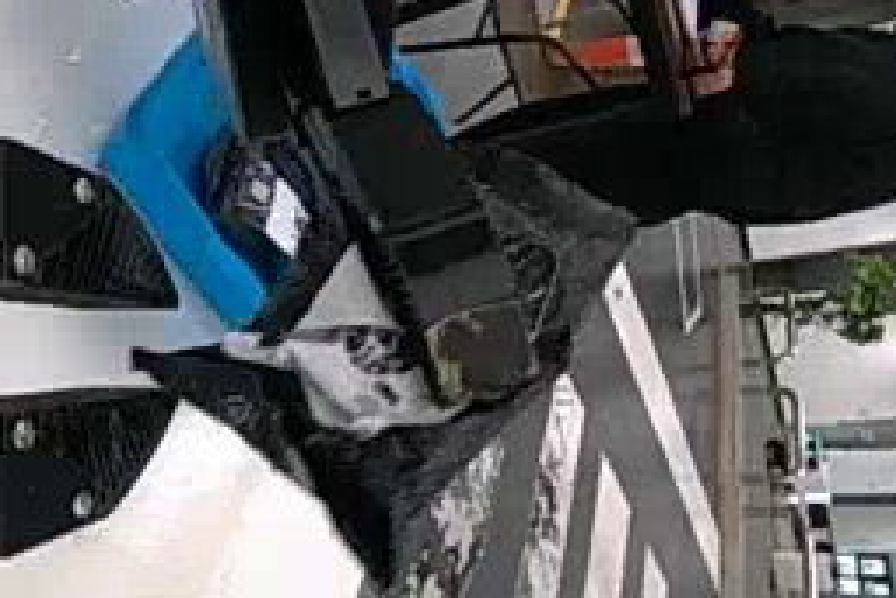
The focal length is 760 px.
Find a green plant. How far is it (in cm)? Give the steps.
Position in the image: (852, 309)
Endpoints: (840, 330), (866, 257)
Size in the image = √((866 − 840)² + (330 − 257)²) = 77 px
Real size ≈ 85.3 cm
Distance from the camera = focal length × real size ÷ size in the image = 760 × 85.3 ÷ 77 = 841.9 cm
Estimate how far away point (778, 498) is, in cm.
797.1
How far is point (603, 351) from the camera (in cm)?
419.3
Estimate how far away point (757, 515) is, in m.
7.69
